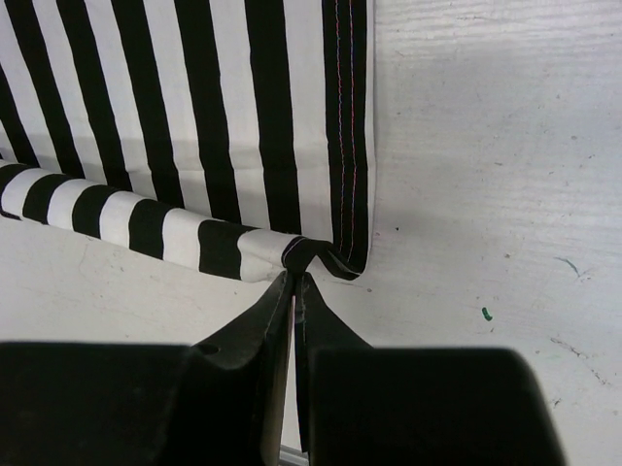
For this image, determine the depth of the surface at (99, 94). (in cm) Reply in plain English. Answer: Around 22.5 cm.
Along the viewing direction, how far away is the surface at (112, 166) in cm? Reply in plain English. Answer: 24.4 cm.
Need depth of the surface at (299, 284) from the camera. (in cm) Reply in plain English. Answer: Depth: 12.8 cm.
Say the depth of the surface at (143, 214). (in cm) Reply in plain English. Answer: I'd estimate 19.4 cm.
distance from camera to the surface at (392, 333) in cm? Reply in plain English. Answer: The camera is 22.2 cm from the surface at (392, 333).
